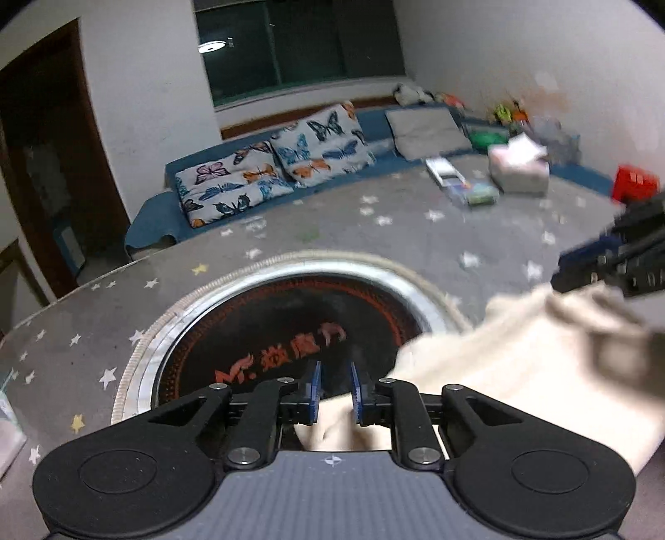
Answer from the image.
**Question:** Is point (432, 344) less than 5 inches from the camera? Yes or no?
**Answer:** no

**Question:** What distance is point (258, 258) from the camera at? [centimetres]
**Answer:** ~38.0 centimetres

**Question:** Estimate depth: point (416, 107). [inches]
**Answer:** ~81.0 inches

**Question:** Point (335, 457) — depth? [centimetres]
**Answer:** ~5.9 centimetres

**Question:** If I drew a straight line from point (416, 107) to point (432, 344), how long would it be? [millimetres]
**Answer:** ~2442 millimetres

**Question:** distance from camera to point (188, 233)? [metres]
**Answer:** ~1.383 metres

